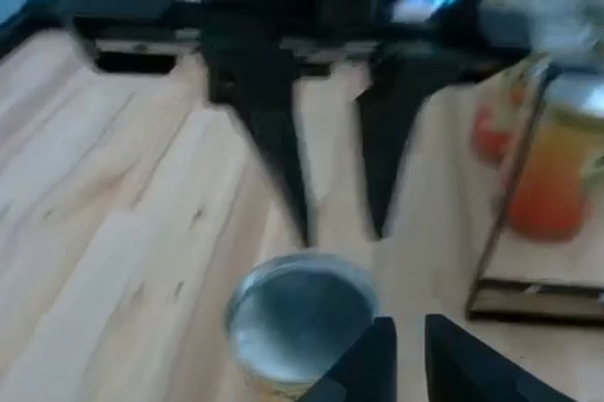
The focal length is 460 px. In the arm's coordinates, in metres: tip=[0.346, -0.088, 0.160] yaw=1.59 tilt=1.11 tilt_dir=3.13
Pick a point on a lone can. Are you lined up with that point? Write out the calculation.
Lone can: pixel (300, 315)
Where the gripper would land, going straight down: below the picture
Gap right in the picture ≈ -0.036 m
Gap up in the picture ≈ 0.056 m
Picture right, in the arm's axes = (cos(yaw), sin(yaw)) = (cos(1.59), sin(1.59)) = (-0.019, 1.000)
Picture up, in the arm's axes = (-sin(yaw), cos(yaw)) = (-1.000, -0.019)
Move = gap right · picture right + gap up · picture up = -0.036 · (-0.019, 1.000) + 0.056 · (-1.000, -0.019) = (-0.055, -0.037) m
Target = tip + move = (0.346, -0.088) + (-0.055, -0.037) = (0.291, -0.125) m
Distance to move = √((-0.055)² + (-0.037)²) = 0.066 m
Lined up (within 0.02 m)? 0.066 ≥ 0.02, so no
